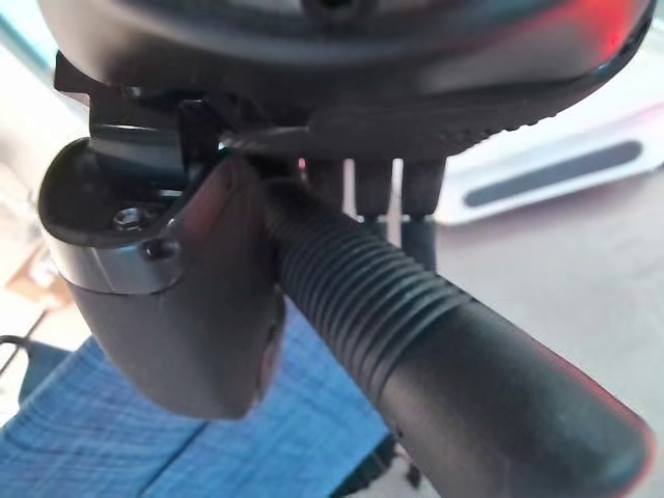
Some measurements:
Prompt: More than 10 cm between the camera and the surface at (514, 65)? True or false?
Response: False

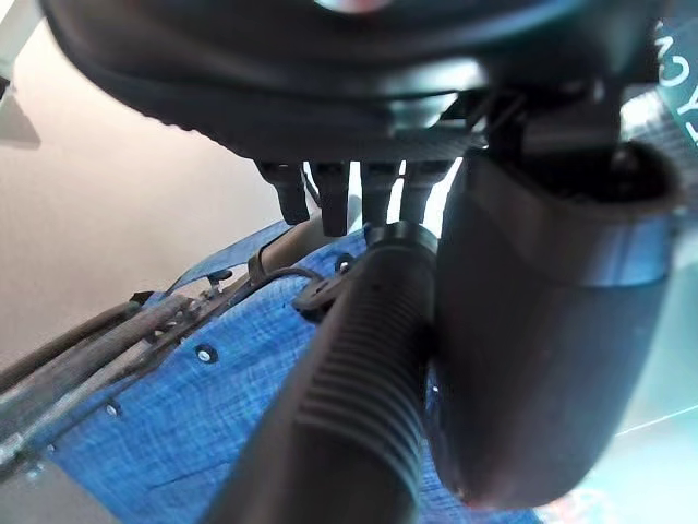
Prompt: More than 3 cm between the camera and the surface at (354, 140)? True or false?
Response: True

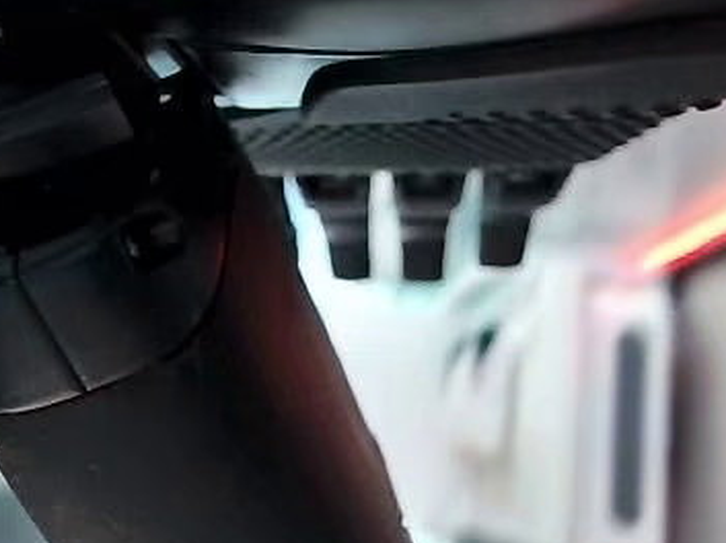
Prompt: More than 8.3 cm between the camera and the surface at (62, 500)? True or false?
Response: False

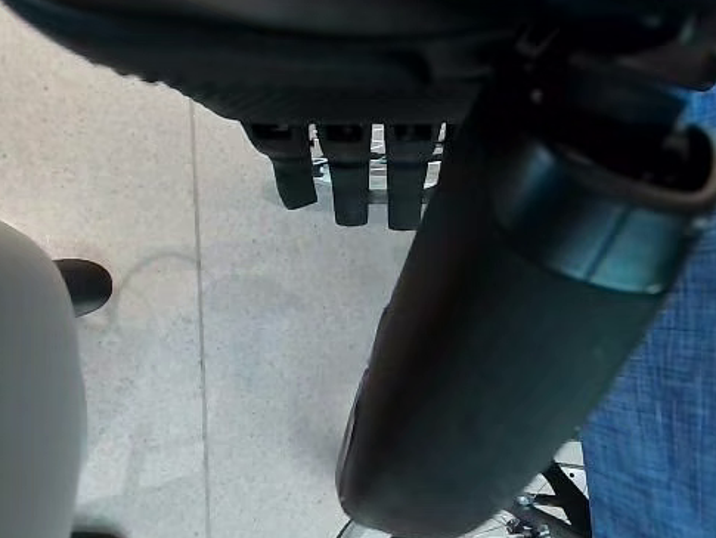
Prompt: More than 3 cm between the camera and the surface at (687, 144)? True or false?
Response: True

